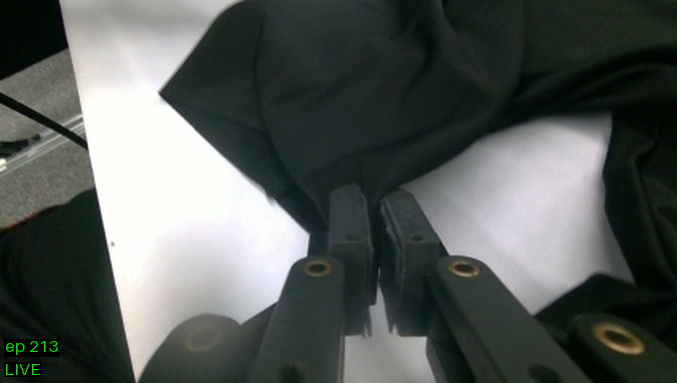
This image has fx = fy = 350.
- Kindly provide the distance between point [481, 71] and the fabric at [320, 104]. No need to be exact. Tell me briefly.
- Around 79 millimeters, point to point.
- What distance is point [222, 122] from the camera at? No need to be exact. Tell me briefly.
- 175 millimeters, roughly.
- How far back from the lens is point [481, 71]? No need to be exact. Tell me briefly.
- Maybe 165 millimeters.
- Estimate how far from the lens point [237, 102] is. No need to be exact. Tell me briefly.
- Approximately 179 millimeters.
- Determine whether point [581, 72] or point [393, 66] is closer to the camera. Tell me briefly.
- Point [581, 72].
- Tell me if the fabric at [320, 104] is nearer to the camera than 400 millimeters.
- Yep.
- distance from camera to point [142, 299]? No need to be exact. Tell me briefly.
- Point [142, 299] sits about 142 millimeters away.
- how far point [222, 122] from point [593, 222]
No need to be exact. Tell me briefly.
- About 169 millimeters apart.
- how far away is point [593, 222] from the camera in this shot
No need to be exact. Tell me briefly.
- Estimated at 133 millimeters.
